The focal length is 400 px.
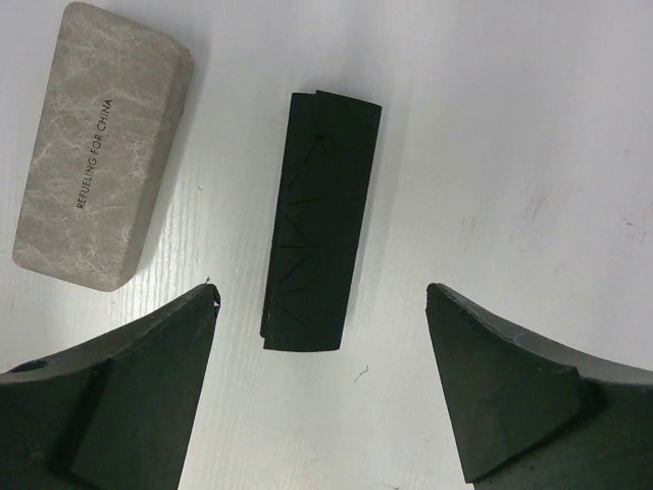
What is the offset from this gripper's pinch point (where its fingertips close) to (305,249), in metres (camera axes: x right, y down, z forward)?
(-0.011, -0.015, 0.094)

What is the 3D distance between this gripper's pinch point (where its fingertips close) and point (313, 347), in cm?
12.1

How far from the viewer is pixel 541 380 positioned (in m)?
0.071

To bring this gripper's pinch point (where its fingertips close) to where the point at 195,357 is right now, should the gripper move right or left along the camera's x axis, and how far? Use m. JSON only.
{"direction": "left", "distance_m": 0.039}

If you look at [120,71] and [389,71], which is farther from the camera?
[389,71]

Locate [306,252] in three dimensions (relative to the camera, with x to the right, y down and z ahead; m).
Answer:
(-0.012, 0.004, 0.244)

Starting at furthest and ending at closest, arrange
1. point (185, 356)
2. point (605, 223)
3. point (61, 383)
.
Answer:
1. point (605, 223)
2. point (185, 356)
3. point (61, 383)

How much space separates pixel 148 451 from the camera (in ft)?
0.302

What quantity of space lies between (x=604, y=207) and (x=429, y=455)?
0.788ft

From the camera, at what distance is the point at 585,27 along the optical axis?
269mm

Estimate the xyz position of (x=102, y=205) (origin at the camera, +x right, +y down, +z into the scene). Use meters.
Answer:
(-0.135, -0.024, 0.238)

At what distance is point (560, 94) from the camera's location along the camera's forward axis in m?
0.277

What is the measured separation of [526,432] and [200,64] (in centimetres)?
26.4

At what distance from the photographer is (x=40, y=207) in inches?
9.26

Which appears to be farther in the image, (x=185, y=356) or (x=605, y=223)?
(x=605, y=223)

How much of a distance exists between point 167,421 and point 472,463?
0.268 ft

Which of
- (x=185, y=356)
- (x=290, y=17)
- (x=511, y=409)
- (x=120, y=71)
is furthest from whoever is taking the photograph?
(x=290, y=17)

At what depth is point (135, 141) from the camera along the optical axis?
23.2cm

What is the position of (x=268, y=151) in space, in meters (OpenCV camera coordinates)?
(-0.039, -0.064, 0.270)

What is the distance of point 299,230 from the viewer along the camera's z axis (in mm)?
240

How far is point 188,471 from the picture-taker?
1.031ft

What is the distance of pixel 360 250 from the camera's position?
0.946ft

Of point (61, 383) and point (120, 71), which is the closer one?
point (61, 383)

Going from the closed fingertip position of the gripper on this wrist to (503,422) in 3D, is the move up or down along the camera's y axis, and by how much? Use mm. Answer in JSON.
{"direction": "down", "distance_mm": 22}

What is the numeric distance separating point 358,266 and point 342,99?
0.118m

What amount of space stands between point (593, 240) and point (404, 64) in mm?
195

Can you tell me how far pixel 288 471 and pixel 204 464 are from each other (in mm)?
67
